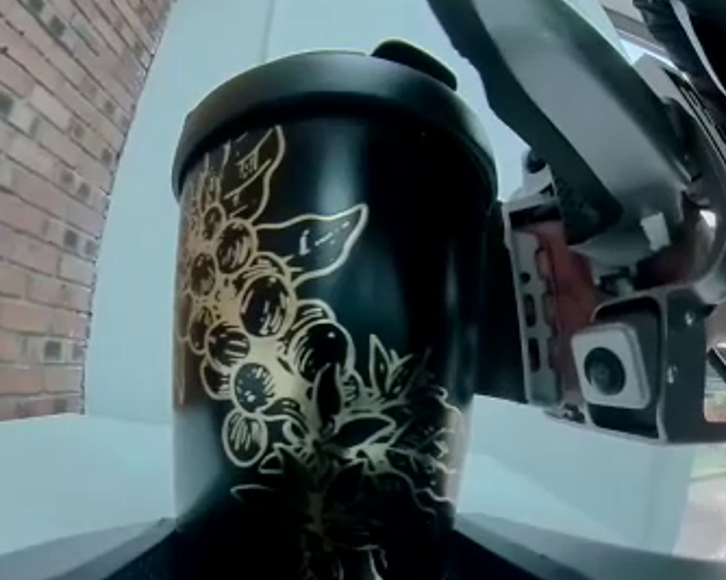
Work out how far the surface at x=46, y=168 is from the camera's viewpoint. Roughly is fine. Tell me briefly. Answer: About 0.47 meters.
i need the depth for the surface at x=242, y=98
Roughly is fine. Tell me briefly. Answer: The camera is 0.09 meters from the surface at x=242, y=98.
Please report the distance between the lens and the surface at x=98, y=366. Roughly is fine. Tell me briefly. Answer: Estimated at 0.56 meters.
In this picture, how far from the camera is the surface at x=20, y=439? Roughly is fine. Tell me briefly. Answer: Estimated at 0.26 meters.
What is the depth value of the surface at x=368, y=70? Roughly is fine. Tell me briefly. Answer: 0.08 meters or so.
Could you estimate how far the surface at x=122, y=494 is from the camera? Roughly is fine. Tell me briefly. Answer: The surface at x=122, y=494 sits about 0.21 meters away.
